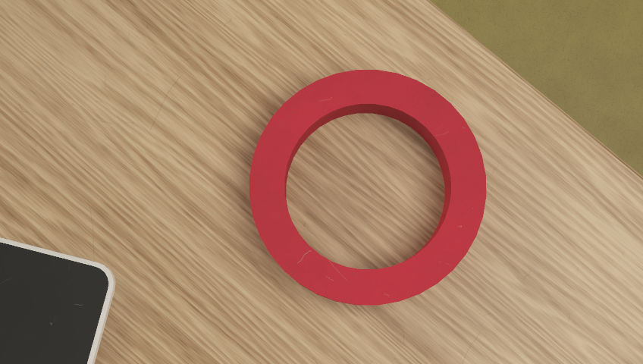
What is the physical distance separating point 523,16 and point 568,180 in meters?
0.937

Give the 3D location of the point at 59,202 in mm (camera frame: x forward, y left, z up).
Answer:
(499, 125, -10)

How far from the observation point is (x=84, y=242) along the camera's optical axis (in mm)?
497

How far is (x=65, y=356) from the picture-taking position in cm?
48.3

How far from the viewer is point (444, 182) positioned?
1.637 feet

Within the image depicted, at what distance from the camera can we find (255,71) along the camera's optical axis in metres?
0.507

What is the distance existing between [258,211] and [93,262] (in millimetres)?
83

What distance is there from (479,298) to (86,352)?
185 millimetres

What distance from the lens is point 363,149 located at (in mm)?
503

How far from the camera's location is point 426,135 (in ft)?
1.613

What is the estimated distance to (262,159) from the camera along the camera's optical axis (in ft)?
1.567

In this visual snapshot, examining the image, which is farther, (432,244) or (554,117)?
(554,117)

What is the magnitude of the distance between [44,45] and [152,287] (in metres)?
0.129

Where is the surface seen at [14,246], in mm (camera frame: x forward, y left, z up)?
(488, 143, -30)

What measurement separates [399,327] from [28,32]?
0.228 m

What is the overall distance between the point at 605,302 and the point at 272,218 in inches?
6.41

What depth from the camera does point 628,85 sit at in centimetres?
138.9

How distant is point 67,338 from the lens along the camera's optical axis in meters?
0.484

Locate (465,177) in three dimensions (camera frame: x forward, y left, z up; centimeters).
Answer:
(47.7, -6.6, 0.2)
